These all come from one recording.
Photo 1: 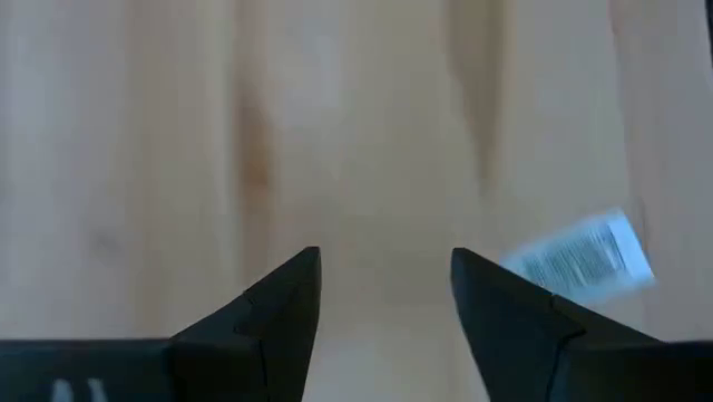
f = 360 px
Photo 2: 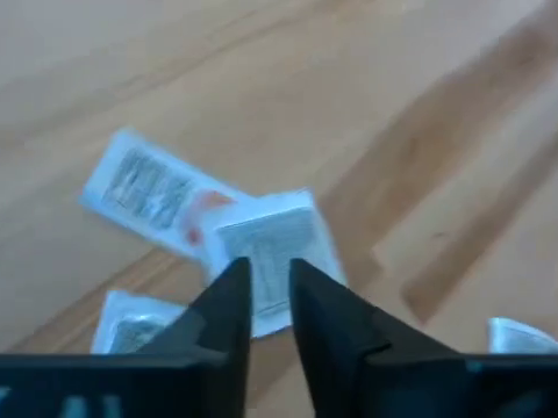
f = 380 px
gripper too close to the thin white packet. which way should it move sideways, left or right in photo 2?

Right

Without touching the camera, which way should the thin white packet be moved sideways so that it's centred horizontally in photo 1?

Left

